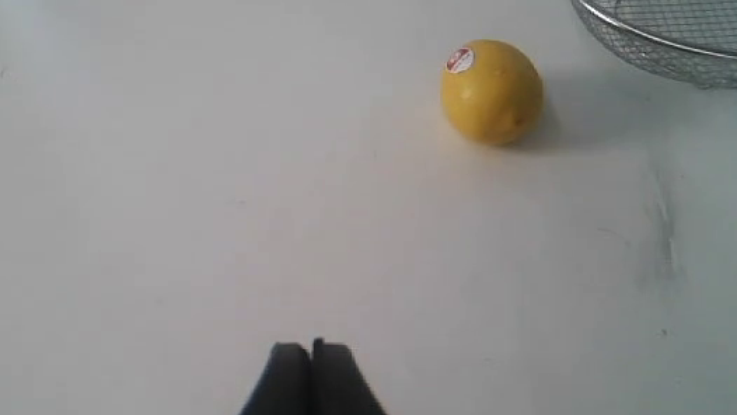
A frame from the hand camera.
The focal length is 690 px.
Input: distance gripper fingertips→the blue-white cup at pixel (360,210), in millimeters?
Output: I don't see a blue-white cup.
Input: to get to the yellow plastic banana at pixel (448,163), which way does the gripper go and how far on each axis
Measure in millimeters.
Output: This photo doesn't show any yellow plastic banana.
